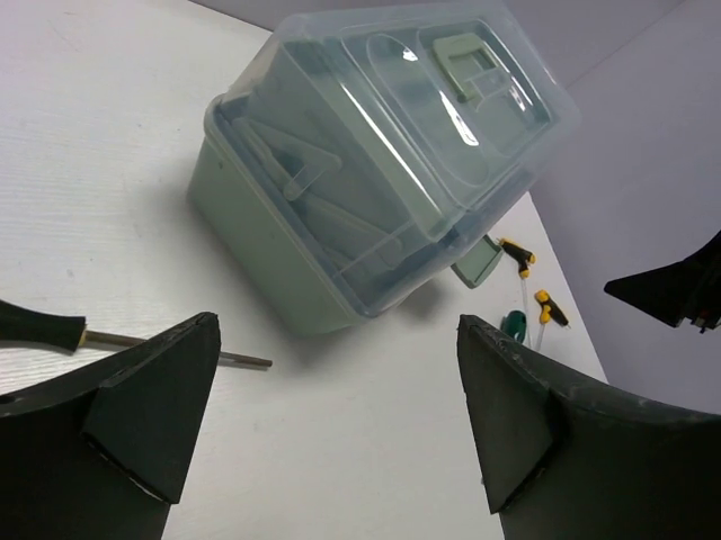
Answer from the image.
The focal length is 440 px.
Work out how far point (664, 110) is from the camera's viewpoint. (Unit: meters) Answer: Point (664, 110) has a depth from the camera of 0.739 m.
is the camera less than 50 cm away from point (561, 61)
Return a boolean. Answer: False
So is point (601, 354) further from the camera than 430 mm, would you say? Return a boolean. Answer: True
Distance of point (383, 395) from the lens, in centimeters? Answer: The camera sees point (383, 395) at a depth of 46.3 cm.
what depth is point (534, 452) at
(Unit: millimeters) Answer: Point (534, 452) is at a depth of 85 mm.
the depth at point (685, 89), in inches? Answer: Relative to the camera, point (685, 89) sits at a depth of 28.2 in.
